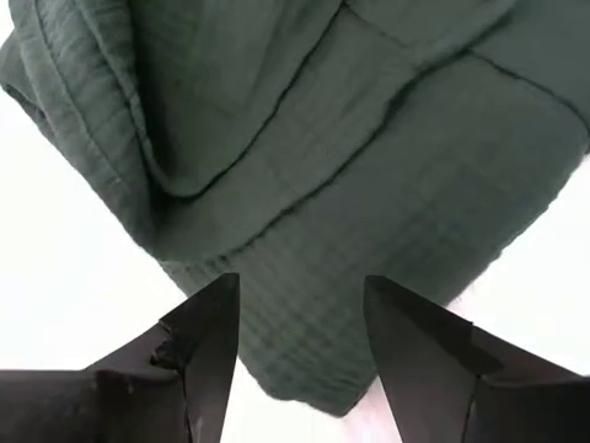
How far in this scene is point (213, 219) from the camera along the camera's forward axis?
0.517 ft

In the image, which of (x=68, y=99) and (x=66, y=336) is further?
(x=66, y=336)

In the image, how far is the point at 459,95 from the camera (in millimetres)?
131

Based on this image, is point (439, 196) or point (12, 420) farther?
point (439, 196)

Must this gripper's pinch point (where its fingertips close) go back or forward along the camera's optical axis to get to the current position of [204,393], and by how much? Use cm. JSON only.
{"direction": "back", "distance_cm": 4.0}

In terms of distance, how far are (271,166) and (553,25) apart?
98 millimetres

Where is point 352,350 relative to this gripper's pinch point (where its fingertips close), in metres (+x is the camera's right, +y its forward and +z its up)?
(0.018, 0.029, -0.025)

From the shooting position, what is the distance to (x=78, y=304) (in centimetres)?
22.0

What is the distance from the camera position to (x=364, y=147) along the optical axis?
0.141m

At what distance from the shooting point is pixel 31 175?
0.839ft

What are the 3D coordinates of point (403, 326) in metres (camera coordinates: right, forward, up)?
(0.022, 0.082, -0.021)

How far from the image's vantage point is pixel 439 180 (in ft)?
0.427

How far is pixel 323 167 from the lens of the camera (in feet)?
0.470

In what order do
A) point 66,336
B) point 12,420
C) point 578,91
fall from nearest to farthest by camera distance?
point 12,420 < point 578,91 < point 66,336

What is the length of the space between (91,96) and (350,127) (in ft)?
0.304

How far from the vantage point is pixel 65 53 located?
5.34 inches

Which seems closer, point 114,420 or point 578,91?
point 114,420

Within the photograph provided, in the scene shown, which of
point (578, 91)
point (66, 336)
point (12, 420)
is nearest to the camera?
point (12, 420)

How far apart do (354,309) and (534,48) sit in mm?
97

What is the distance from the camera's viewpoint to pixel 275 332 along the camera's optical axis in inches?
5.68

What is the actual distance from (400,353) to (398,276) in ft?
0.173

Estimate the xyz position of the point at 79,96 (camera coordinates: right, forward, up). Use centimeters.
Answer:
(-7.7, 13.5, 4.4)

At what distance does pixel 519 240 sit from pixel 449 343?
0.101m

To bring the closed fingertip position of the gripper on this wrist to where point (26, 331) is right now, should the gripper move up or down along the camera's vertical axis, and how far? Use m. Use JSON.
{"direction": "down", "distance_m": 0.049}

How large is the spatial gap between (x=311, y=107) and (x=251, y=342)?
0.091m

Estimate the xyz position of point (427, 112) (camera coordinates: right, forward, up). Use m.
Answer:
(0.043, 0.135, 0.036)

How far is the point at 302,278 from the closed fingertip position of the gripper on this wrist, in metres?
0.033
